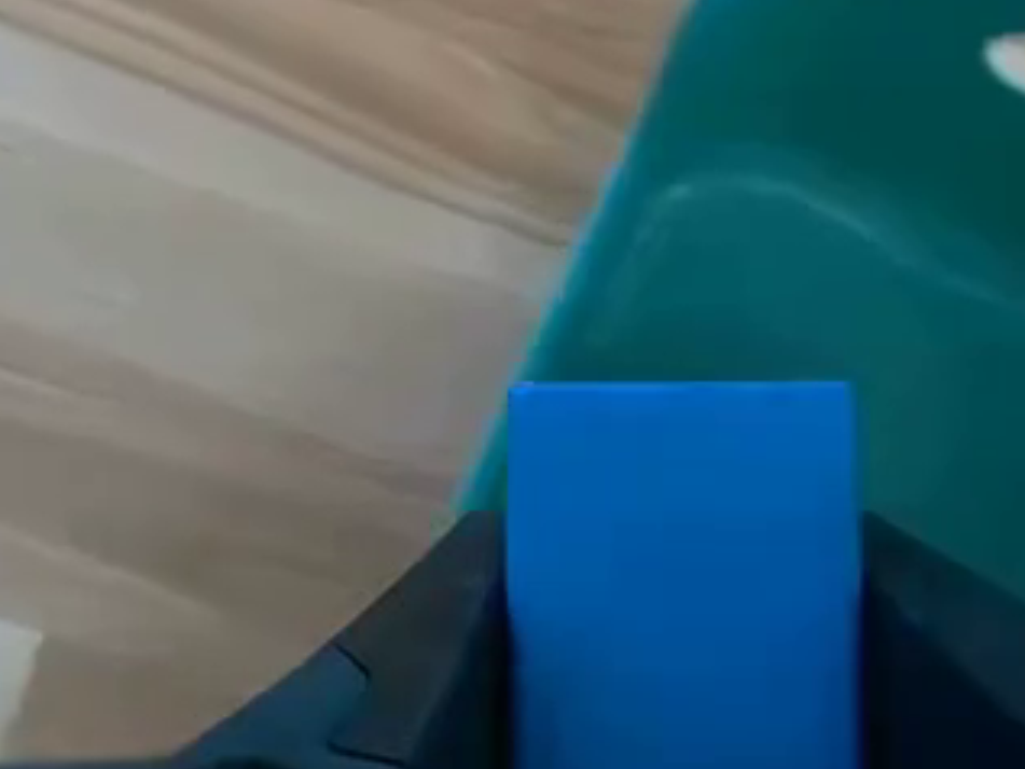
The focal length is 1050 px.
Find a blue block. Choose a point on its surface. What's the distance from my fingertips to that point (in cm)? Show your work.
Where the fingertips would meet: pixel (681, 548), depth ≈ 10.9 cm
Blue block: pixel (683, 512), depth ≈ 8.9 cm
Ahead = object depth − fingertip depth = 8.9 − 10.9 = -2.0 cm
Right of the fingertips ≈ -0.2 cm
Down from the fingertips ≈ -0.6 cm
Total distance = √(ahead² + right² + down²) = √((-2.0)² + (-0.2)² + (-0.6)²) = 2.1 cm
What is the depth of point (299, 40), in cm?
20.3
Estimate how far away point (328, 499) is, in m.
0.203
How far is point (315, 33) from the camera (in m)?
0.204
